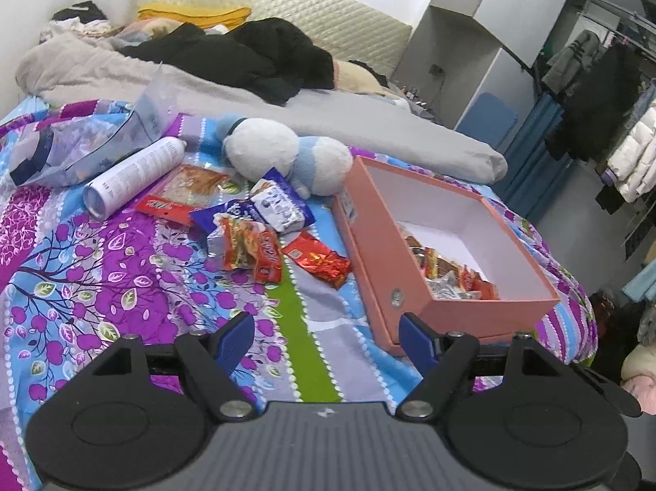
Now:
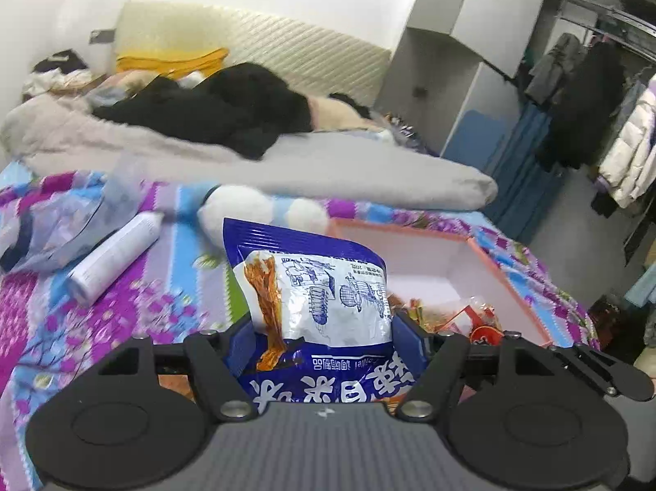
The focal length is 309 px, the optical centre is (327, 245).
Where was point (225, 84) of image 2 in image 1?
[252, 34]
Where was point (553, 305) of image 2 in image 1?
[557, 280]
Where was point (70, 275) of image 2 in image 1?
[88, 185]
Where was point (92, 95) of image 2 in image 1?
[116, 37]
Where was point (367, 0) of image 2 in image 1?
out of view
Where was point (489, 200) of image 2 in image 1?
[498, 177]
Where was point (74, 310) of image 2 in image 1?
[87, 224]
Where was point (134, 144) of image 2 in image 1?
[160, 79]
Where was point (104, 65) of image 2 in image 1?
[123, 19]
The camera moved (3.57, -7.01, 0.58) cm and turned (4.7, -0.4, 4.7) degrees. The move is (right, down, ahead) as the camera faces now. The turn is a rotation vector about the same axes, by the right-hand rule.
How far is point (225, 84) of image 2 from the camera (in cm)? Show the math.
Same point in image 1: (252, 34)
Lens distortion: too large to triangulate
Estimated depth: about 82.4 cm
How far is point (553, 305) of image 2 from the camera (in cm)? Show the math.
Same point in image 1: (557, 280)
Lens distortion: too large to triangulate
Estimated depth: about 70.5 cm
